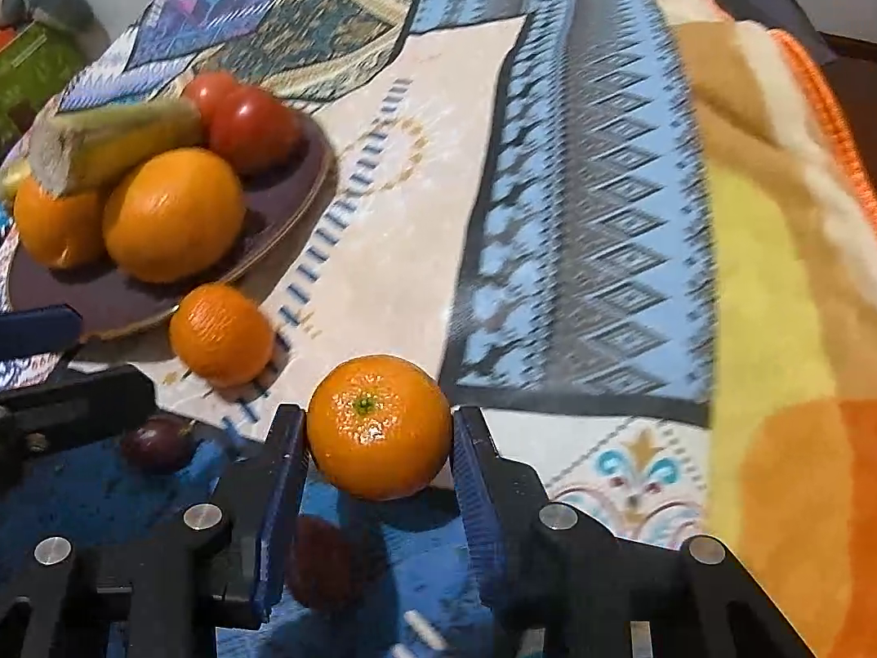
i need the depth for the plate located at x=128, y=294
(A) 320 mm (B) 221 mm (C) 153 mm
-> B
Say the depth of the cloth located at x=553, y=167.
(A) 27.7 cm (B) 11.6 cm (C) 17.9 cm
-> C
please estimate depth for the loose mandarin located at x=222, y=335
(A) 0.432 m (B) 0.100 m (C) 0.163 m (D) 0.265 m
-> C
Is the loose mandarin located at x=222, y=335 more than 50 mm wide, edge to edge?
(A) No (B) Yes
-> A
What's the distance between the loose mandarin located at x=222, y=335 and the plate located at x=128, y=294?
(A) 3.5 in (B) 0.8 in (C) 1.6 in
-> A
